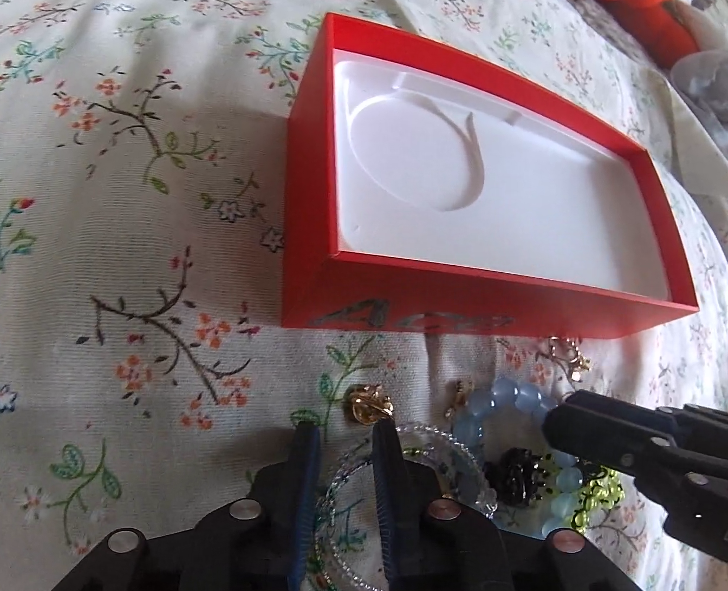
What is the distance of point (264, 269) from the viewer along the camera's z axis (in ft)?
0.429

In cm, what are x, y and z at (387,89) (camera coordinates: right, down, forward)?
(0.9, -7.5, 13.1)

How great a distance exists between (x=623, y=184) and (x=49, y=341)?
0.251m

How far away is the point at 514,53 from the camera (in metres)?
0.306

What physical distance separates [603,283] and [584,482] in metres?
0.086

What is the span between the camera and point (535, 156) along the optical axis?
15.2cm

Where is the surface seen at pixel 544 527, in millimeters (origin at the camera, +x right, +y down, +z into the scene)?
(77, 96, 134)

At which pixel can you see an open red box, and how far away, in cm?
(459, 305), 11.6 cm

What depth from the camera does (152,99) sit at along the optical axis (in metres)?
0.129

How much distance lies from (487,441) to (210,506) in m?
0.104

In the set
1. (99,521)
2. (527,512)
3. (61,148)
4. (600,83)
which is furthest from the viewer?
(600,83)

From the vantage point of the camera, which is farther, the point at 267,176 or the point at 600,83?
the point at 600,83

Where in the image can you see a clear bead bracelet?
(463,461)

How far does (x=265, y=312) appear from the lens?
0.126 m

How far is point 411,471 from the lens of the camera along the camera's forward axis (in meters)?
0.090

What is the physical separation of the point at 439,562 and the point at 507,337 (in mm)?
113

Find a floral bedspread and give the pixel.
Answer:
(106,229)

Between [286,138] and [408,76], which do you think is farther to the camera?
[286,138]

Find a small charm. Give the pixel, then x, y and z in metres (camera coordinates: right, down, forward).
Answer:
[574, 359], at (0.102, 0.029, 0.171)

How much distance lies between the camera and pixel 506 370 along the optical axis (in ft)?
0.509

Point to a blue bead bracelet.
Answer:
[506,398]

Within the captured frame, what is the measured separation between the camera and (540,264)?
0.132m
